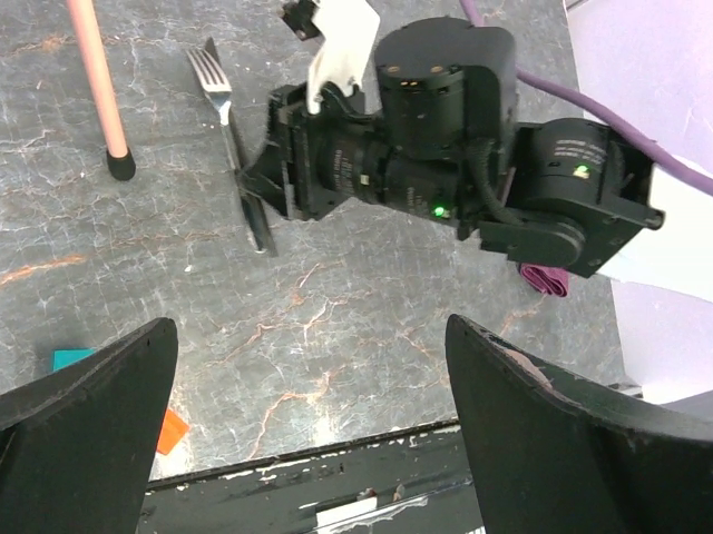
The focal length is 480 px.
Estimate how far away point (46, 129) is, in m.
0.35
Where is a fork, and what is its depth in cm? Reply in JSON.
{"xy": [204, 56], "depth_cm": 43.5}
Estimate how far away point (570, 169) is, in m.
0.26
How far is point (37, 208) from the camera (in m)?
0.34
